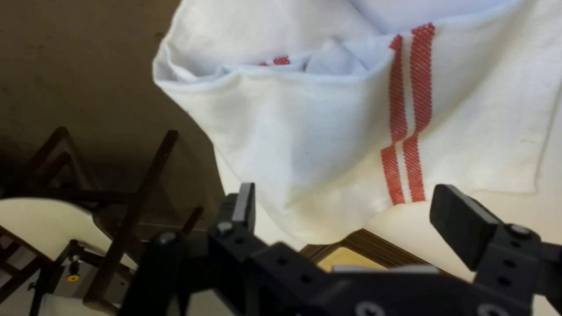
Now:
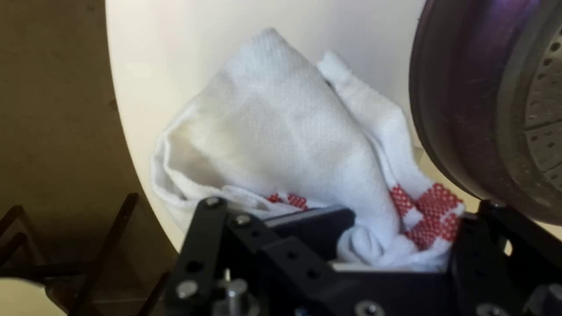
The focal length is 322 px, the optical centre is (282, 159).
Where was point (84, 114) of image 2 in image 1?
[129, 43]
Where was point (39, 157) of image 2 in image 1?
[82, 82]
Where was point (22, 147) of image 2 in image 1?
[66, 70]
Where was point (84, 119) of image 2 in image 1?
[128, 48]
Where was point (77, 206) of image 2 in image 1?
[118, 135]
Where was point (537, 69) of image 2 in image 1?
out of view
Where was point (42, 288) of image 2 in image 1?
[89, 215]
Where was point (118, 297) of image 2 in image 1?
[152, 221]
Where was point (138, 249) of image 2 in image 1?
[174, 182]
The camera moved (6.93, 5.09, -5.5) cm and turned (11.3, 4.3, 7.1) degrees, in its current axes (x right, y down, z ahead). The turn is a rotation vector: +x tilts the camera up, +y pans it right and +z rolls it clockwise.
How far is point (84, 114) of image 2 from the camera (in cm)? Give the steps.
Match in image 1: (129, 43)
Lens distortion: small
Without the rotation = (129, 43) rotated by (-11.3, -4.3, -7.1) degrees = (97, 128)
Shift in y = 128 − 114 = 14 px
Pixels from centre = 128 − 159 = -31 px
Depth = (focal length × move down − pixels from centre × move ahead) ÷ shift = (322 × 5.09 − (-31) × (-5.5)) ÷ 14 = (1638.98 − 170.5) ÷ 14 = 1468.48 ÷ 14 = 104.9 cm
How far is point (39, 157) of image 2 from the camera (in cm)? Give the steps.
Match in image 1: (82, 82)
Lens distortion: small
Without the rotation = (82, 82) rotated by (-11.3, -4.3, -7.1) degrees = (47, 172)
Shift in y = 172 − 157 = 15 px
Pixels from centre = 172 − 159 = 13 px
Depth = (focal length × move down − pixels from centre × move ahead) ÷ shift = (322 × 5.09 − 13 × (-5.5)) ÷ 15 = (1638.98 − (-71.5)) ÷ 15 = 1710.48 ÷ 15 = 114.0 cm
